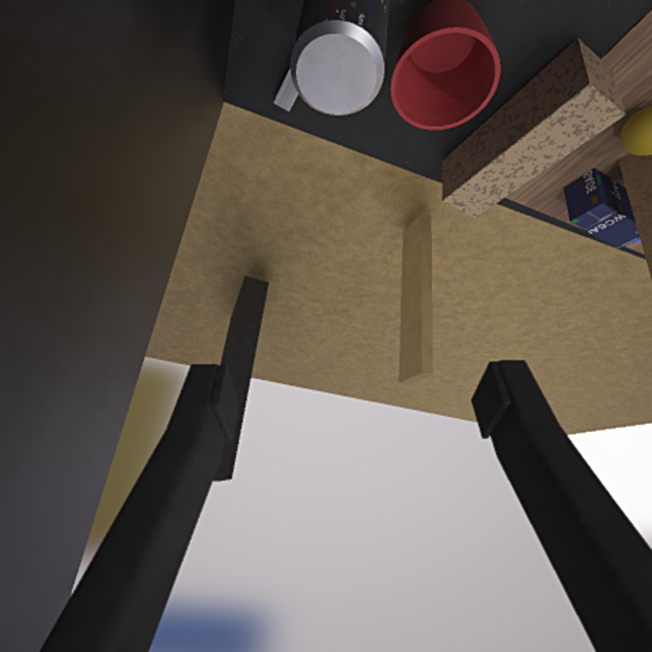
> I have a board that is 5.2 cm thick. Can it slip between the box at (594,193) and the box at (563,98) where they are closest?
yes
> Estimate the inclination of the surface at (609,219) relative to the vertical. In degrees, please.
approximately 90°
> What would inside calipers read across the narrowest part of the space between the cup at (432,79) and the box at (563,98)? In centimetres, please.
approximately 4.7 cm
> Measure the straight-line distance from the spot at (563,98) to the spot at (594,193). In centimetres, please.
approximately 14.3 cm
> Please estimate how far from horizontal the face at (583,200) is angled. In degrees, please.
approximately 90°
